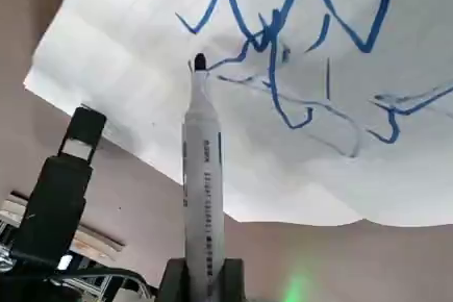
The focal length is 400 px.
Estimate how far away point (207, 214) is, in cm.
14.0
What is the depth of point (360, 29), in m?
0.132
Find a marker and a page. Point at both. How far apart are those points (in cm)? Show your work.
Marker: at (202, 162), depth ≈ 14.1 cm
Page: at (373, 23), depth ≈ 12.9 cm
Offset in the image plane ≈ 7.2 cm
Depth offset = 14.1 - 12.9 = 1.2 cm
Distance = √(offset in the image plane² + depth offset²) = √(7.2² + 1.2²) = 7.3 cm
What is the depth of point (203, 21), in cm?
15.6
